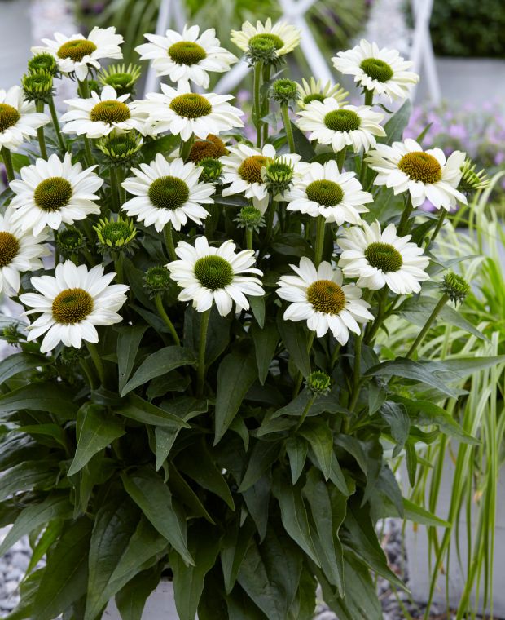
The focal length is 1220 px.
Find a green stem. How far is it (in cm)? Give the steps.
Pixel: (202, 352)
Endpoints: (199, 397), (206, 310)
Apparent size = √((206 − 199)² + (397 − 310)²) = 87 px
Physical size ≈ 8.0 cm
Distance from the camera = focal length × physical size / apparent size = 1220 × 8.0 / 87 = 112.2 cm
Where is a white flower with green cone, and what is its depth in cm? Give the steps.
Pixel: (72, 305)
Endpoints: (28, 325), (124, 284)
Apparent size = √((124 − 28)² + (325 − 284)²) = 104 px
Physical size ≈ 9.1 cm
Distance from the camera = focal length × physical size / apparent size = 1220 × 9.1 / 104 = 106.8 cm
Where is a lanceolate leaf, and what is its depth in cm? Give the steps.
Pixel: (232, 388)
Endpoints: (214, 444), (242, 353)
Apparent size = √((242 − 214)² + (444 − 353)²) = 95 px
Physical size ≈ 8.8 cm
Distance from the camera = focal length × physical size / apparent size = 1220 × 8.8 / 95 = 113.0 cm
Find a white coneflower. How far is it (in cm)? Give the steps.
Pixel: (189, 112)
Endpoints: (134, 107), (243, 115)
Apparent size = √((243 − 134)² + (115 − 107)²) = 109 px
Physical size ≈ 10.0 cm
Distance from the camera = focal length × physical size / apparent size = 1220 × 10.0 / 109 = 111.9 cm
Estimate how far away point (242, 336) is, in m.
1.19
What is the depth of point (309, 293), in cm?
110.1
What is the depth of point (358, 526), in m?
1.26
